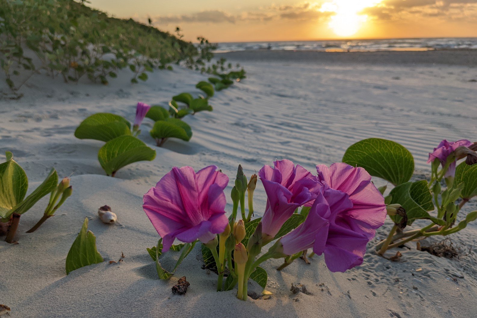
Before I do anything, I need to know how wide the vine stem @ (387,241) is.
0.4 centimetres
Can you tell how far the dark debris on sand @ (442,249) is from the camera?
40.7 centimetres
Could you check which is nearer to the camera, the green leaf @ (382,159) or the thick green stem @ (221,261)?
the thick green stem
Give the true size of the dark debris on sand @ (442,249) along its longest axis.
3.4 centimetres
